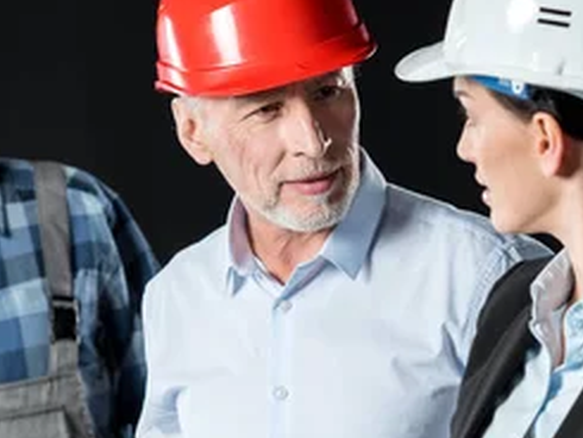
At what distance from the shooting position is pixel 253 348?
263 centimetres

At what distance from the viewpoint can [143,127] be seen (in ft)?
15.7

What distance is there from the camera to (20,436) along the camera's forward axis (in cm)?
324

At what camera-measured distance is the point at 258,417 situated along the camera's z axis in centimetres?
258

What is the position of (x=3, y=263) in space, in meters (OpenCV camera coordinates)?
(-0.50, 0.08, 3.31)

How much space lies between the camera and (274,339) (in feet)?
8.59

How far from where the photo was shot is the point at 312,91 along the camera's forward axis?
8.53 feet

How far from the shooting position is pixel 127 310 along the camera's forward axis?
3.35 meters

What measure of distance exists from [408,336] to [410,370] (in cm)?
5

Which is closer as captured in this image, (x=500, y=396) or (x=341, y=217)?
(x=500, y=396)

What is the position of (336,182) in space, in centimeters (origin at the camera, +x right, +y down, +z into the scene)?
(6, -5, 259)

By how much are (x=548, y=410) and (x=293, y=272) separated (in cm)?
71

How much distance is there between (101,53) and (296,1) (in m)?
2.21

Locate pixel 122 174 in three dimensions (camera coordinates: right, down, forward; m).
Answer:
(-0.42, -0.11, 4.77)

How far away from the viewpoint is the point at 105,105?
4.76 meters

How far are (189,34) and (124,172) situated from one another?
7.08 feet

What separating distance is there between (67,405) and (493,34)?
1.52m

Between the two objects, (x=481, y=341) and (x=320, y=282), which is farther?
(x=320, y=282)

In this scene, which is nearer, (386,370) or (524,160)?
(524,160)

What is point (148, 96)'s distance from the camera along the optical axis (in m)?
4.77

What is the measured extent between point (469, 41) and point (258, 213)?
2.38ft
